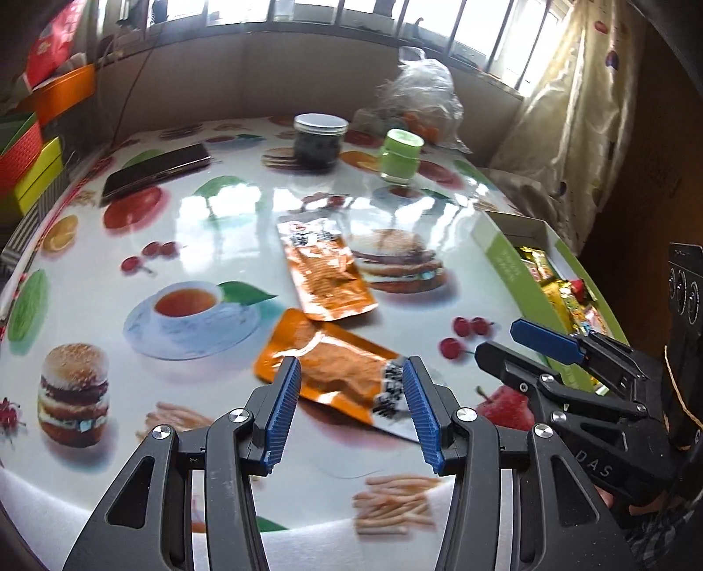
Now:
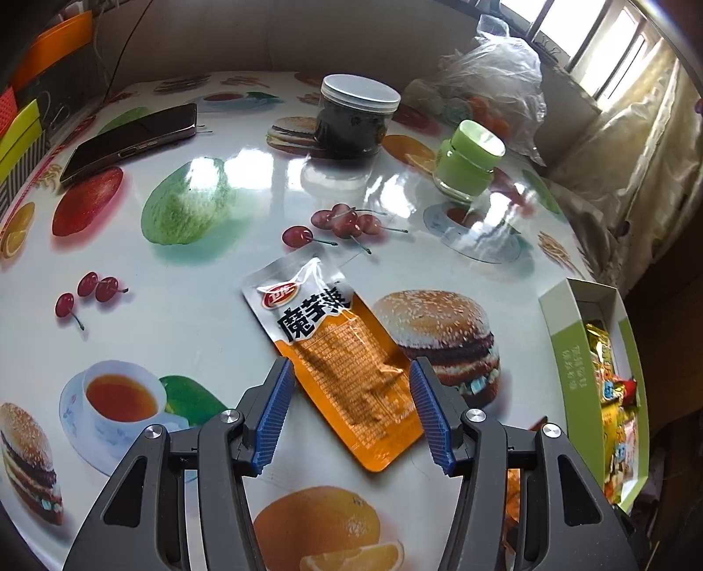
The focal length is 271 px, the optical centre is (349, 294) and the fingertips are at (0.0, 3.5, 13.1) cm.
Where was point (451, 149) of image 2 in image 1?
[386, 151]
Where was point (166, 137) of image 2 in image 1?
[190, 165]
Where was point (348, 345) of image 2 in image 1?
[333, 253]
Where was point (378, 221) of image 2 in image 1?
[343, 199]
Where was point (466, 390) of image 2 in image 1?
[419, 278]
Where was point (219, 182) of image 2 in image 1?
[238, 188]
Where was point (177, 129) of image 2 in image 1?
[198, 159]
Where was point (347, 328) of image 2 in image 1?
[332, 244]
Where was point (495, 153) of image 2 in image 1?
[416, 145]
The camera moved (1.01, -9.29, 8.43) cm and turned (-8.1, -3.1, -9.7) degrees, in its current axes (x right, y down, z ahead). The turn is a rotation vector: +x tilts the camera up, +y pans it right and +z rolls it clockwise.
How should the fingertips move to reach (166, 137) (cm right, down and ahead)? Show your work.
Match in image 1: (190, 165)
Lens distortion: too large to triangulate
Depth by eye ≈ 17.5 cm
Right of the camera ≈ -16.9 cm
Down from the camera ≈ -14.6 cm
From the fingertips = (right, down, depth) - fingertips = (-16.9, -14.6, 17.5) - (0.0, 3.5, 13.1) = (-16.9, -18.1, 4.4) cm
Would the fingertips close on that exact spot? no
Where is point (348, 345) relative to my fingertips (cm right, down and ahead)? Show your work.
Match in image 1: (333, 253)
Lens distortion: small
Without the rotation = (333, 253) rotated by (8.1, 3.1, 9.7) degrees = (358, 212)
Disparity in y = 212 - 345 = -133 px
Pixels from centre = 212 - 294 = -82 px
Depth = (focal length × move down - pixels from centre × move ahead) / disparity = (271 × (-9.29) - (-82) × 8.43) / (-133) = (-2517.59 - (-691.26)) / (-133) = -1826.33 / (-133) = 13.7 cm
Right of the camera = (x - centre x) × depth / focal length = (348 - 349) × 13.7 / 271 = -0.1 cm
Down from the camera = (y - centre y) × depth / focal length = (345 - 294) × 13.7 / 271 = 2.6 cm
From the fingertips = (right, down, depth) - fingertips = (-0.1, 2.6, 13.7) - (0.0, 3.5, 13.1) = (-0.1, -0.9, 0.6) cm
Would the fingertips close on that exact spot? maybe
